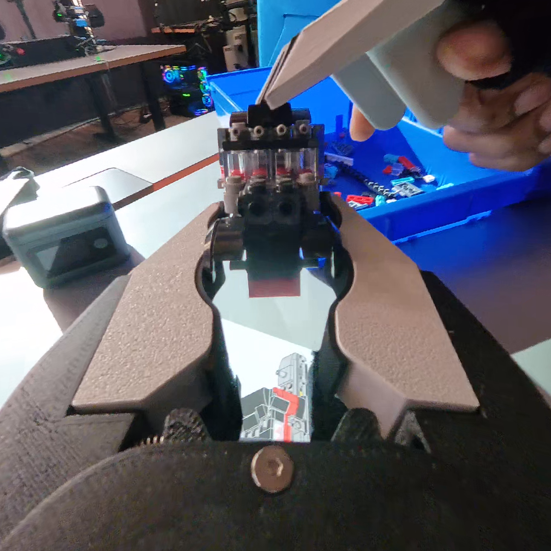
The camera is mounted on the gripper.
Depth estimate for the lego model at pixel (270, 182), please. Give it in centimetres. Maybe 11 cm.
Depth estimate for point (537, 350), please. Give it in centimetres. Maybe 22 cm.
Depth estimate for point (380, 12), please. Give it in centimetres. Maybe 10 cm.
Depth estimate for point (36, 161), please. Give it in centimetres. Maybe 267 cm.
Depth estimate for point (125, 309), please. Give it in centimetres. Maybe 8 cm.
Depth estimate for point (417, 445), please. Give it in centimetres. Maybe 6 cm.
